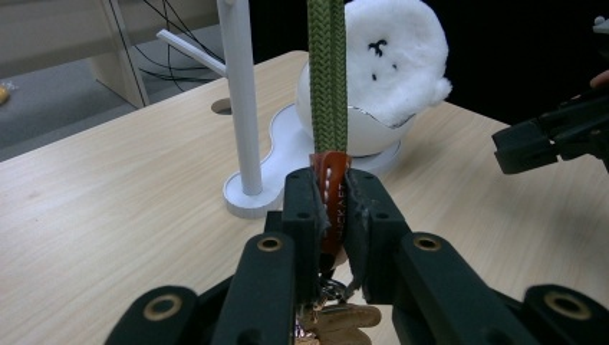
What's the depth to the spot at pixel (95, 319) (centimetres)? 22.2 centimeters
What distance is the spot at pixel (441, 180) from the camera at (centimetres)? 35.5 centimeters
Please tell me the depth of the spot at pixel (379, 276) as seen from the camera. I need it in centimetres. 7.9 centimeters
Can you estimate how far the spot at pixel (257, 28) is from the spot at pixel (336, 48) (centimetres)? 138.3 centimeters
